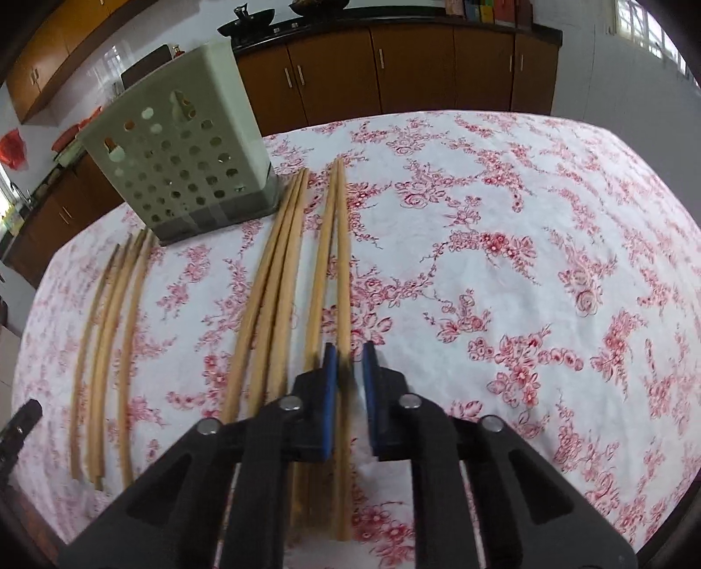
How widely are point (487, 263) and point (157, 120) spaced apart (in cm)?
23.4

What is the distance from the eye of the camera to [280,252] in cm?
17.2

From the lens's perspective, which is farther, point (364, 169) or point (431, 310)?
point (364, 169)

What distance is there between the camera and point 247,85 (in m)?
0.937

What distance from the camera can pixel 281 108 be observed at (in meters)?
1.080

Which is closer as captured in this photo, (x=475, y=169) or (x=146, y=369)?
(x=146, y=369)

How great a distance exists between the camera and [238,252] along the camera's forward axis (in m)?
0.187

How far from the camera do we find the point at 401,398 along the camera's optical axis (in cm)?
7.9

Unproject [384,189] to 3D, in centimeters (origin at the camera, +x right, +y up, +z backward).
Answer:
(2.8, 7.6, -20.2)

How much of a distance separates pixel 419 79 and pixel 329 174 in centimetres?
127.9

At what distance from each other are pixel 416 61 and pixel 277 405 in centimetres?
145.5

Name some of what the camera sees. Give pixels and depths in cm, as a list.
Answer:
- holder [184,162]: 15.3 cm
- table [525,227]: 16.1 cm

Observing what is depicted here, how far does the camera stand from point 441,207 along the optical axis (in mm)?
183

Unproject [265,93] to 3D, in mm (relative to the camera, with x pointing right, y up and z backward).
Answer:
(-397, 916, -992)

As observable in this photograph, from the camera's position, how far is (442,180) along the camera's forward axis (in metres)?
0.201

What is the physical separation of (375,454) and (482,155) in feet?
0.861

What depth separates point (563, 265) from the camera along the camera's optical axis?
0.455 ft

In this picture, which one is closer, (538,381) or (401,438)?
(401,438)
